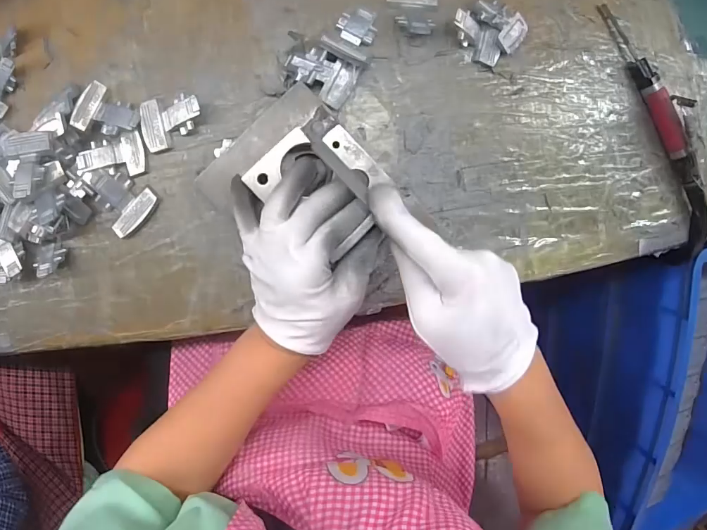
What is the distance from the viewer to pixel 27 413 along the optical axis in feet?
1.580

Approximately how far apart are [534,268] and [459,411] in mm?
168

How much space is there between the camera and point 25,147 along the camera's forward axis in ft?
0.924

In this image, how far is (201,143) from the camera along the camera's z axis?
1.128ft

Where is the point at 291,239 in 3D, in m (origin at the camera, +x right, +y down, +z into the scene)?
(-0.041, -0.017, 0.286)

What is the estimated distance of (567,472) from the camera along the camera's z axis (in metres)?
0.301

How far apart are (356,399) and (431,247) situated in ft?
0.702

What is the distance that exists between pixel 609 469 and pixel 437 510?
22.38 inches

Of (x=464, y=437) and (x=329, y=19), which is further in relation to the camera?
(x=464, y=437)

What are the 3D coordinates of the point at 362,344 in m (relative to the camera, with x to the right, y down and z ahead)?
(0.011, 0.084, 0.456)

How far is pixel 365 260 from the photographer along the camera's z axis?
0.303 meters

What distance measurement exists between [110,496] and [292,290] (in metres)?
0.209

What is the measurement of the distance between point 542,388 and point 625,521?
0.527 meters

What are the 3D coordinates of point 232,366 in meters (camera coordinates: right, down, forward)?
(-0.091, 0.079, 0.318)

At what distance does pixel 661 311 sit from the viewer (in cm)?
52.9

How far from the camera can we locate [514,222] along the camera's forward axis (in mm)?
382

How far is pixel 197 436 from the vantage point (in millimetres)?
303

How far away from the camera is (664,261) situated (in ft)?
1.679

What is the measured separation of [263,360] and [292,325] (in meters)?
0.039
